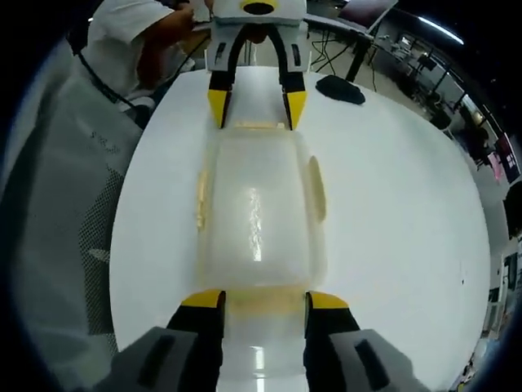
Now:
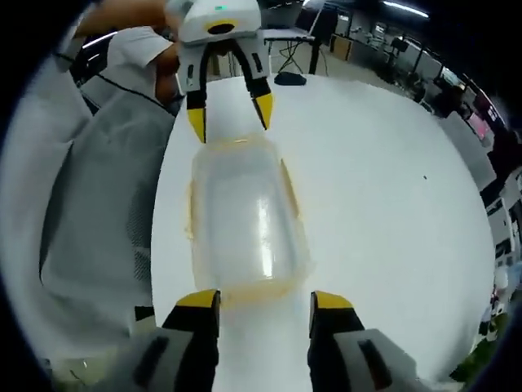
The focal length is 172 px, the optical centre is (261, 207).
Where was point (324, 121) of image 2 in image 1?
[396, 199]
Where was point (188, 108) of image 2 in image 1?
moved
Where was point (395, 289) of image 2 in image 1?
out of view
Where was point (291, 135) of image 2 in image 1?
[352, 239]
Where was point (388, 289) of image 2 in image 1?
out of view
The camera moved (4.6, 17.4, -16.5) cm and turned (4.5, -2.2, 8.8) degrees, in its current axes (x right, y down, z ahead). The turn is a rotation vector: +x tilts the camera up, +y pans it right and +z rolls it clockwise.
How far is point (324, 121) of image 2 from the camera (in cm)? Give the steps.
In image 1: (396, 199)
Lens distortion: too large to triangulate
Estimated depth ≈ 34.2 cm
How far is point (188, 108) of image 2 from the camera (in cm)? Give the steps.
In image 1: it moved, so can't triangulate
Estimated depth ≈ 16.4 cm
